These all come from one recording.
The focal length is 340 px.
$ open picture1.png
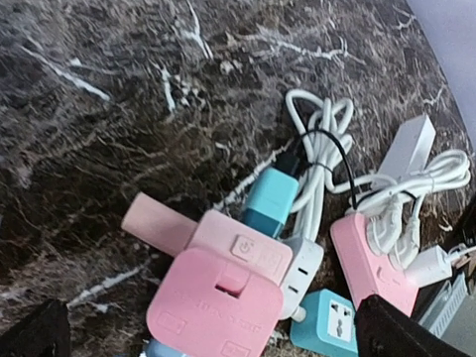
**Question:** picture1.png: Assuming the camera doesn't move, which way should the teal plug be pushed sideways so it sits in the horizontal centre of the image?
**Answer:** left

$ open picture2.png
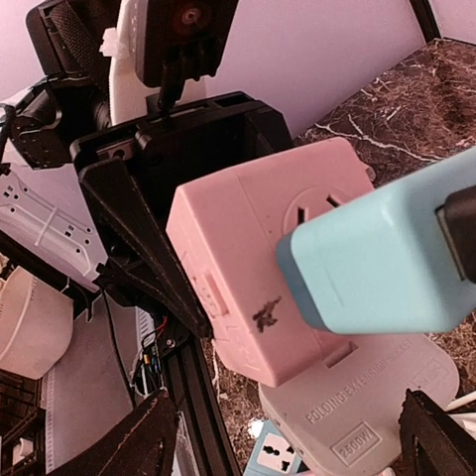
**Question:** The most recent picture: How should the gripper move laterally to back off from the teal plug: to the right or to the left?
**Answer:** left

